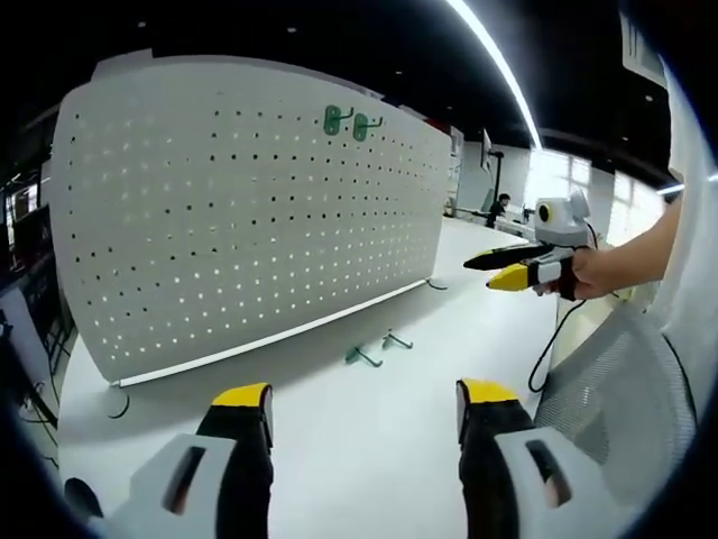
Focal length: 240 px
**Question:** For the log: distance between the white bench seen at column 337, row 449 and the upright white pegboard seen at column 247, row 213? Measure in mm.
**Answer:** Around 273 mm.

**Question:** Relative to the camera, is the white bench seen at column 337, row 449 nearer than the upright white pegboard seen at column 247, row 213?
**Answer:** Yes.

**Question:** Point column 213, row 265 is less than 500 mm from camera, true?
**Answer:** Yes.

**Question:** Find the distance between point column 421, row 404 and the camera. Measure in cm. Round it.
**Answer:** Around 25 cm.

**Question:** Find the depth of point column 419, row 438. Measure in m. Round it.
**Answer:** Around 0.21 m.

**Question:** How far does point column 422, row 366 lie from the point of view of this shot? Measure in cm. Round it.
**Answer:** Around 32 cm.

